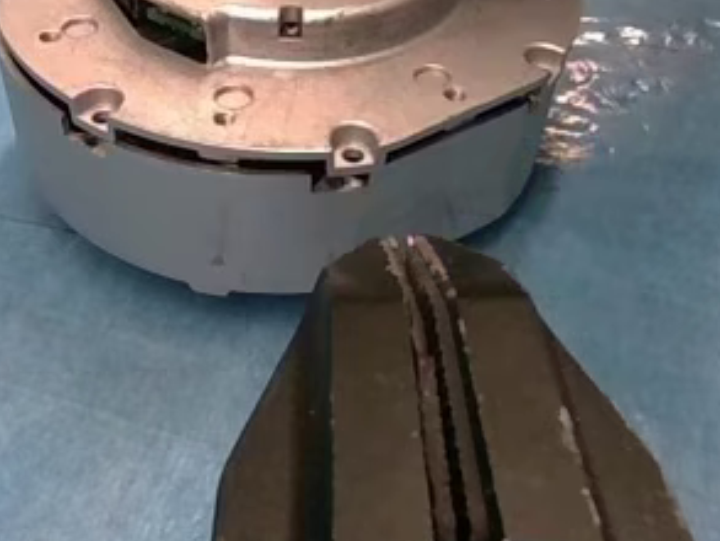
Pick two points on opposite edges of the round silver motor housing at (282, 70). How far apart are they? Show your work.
True span ≈ 7.7 cm
Edge pixels: (1, 70), (559, 70)
Span in pixels = 559 - 1 = 558 px
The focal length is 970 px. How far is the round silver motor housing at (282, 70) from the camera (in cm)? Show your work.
Distance from the camera = focal length × true span / span in pixels = 970 × 7.7 / 558 = 13.4 cm
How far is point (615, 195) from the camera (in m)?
0.168
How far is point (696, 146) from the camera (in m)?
0.179
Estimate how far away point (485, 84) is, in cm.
13.4
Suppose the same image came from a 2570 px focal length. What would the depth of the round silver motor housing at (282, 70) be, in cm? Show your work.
Distance from the camera = focal length × true span / span in pixels = 2570 × 7.7 / 558 = 35.5 cm
